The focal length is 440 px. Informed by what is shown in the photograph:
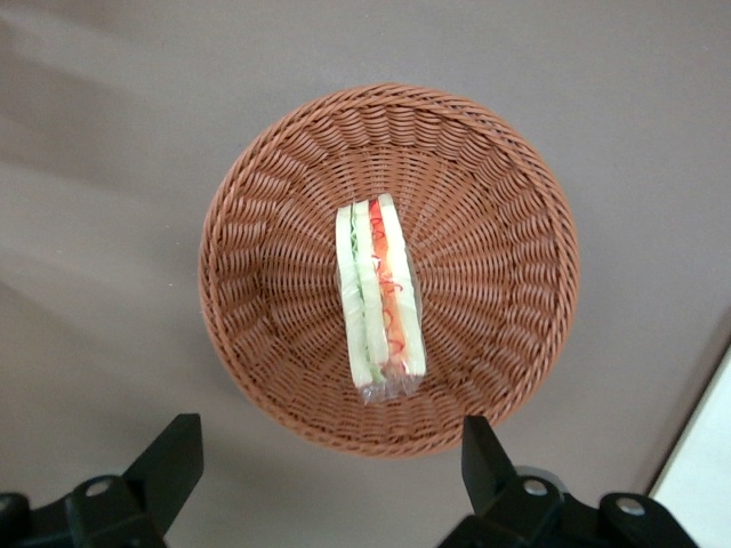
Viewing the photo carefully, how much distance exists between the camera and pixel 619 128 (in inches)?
14.62

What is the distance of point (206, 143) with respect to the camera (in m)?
0.379

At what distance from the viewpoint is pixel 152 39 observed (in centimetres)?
36.5

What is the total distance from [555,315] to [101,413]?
1.388 ft

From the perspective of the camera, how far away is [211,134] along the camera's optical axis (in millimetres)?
377

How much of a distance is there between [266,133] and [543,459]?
1.265 feet

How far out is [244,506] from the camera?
0.440m

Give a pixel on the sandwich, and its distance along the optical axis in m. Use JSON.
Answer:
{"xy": [379, 299], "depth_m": 0.300}

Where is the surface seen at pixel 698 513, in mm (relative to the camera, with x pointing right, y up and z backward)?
(320, -227, -430)

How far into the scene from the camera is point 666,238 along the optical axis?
0.387 meters

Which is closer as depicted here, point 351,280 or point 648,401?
point 351,280

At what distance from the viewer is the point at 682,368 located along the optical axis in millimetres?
408

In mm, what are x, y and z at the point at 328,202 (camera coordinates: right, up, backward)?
(-34, 65, -374)

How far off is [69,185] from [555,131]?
0.424 meters

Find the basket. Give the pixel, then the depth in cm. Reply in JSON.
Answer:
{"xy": [503, 228], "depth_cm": 37.4}

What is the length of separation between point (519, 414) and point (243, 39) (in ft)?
1.352

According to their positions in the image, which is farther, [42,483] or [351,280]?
[42,483]

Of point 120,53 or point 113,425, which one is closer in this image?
point 120,53

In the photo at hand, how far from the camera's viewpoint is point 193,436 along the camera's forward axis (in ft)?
0.465
